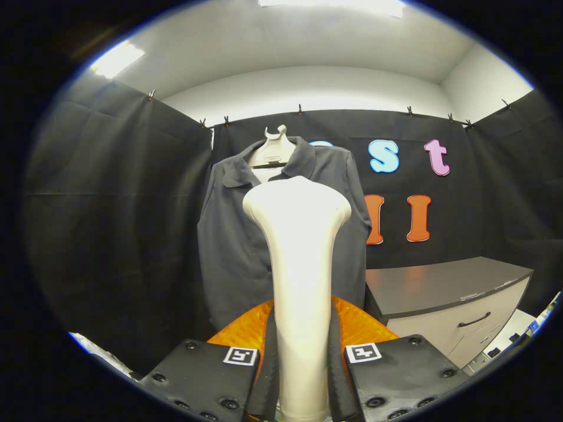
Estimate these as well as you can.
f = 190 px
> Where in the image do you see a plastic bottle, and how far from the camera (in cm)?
Plastic bottle not visible
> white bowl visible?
No
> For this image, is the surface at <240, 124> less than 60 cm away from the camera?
No
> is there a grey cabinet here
Yes
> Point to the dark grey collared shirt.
<226, 235>
